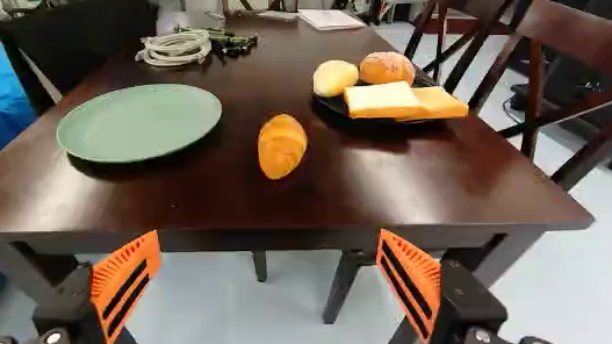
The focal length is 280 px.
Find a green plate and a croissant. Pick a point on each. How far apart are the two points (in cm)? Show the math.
Green plate: at (141, 122), depth ≈ 46.7 cm
Croissant: at (282, 147), depth ≈ 35.8 cm
Gap across the image ≈ 23.8 cm
Depth gap = 46.7 - 35.8 = 10.9 cm
Straight-line distance = √(gap across the image² + depth gap²) = √(23.8² + 10.9²) = 26.2 cm
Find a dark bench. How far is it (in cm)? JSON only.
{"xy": [350, 185], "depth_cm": 35.7}
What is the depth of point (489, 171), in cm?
37.9
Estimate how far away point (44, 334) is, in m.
0.102
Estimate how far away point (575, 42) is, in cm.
52.4
